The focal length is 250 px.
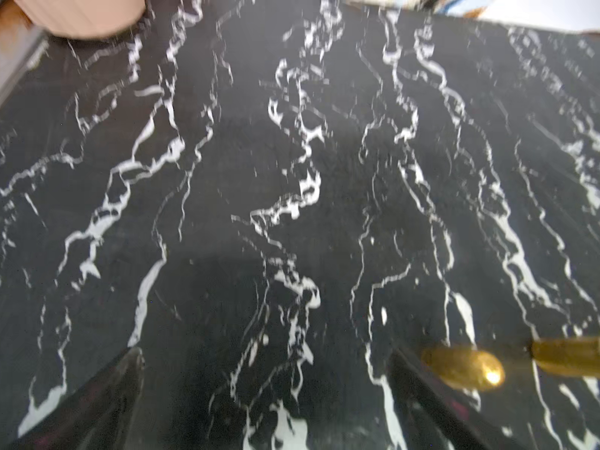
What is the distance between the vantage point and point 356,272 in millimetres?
167

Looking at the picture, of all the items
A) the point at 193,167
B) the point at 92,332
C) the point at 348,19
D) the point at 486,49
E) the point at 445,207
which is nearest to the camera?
the point at 92,332

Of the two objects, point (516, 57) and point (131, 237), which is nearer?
point (131, 237)

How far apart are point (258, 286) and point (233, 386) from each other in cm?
5.0

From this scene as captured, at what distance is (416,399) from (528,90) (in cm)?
32.8

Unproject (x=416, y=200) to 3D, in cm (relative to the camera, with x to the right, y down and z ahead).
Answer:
(8.5, -1.8, 20.0)

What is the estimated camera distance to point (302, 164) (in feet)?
0.63

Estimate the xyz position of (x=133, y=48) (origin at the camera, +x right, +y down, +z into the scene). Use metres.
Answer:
(-0.151, -0.149, 0.207)

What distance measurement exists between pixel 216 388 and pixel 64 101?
22.6 cm

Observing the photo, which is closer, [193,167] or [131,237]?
[131,237]

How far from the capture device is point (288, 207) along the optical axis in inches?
6.92

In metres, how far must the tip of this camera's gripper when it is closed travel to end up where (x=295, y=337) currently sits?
0.05

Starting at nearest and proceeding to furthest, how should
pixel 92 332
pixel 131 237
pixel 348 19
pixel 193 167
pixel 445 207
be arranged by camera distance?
pixel 92 332 → pixel 131 237 → pixel 193 167 → pixel 445 207 → pixel 348 19

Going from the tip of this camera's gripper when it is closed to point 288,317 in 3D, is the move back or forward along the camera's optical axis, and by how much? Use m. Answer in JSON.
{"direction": "forward", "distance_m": 0.052}

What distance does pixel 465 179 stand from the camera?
217mm

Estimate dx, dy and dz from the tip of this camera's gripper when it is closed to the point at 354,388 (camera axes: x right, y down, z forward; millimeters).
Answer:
(40, 33, 45)

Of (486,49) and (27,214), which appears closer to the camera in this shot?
(27,214)

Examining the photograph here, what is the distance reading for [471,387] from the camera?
0.14 m

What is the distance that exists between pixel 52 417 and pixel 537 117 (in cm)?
37.7

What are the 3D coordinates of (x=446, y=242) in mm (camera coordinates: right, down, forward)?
(100, 11, 190)

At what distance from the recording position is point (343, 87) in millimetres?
235

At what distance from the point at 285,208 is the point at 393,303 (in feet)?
0.29

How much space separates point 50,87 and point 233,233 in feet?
0.63

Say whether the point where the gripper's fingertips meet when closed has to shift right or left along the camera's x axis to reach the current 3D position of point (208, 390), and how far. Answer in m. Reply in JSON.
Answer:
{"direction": "left", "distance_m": 0.035}

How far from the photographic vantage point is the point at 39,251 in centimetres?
13.1

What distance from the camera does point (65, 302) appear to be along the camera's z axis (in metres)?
0.12

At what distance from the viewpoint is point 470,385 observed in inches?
5.37
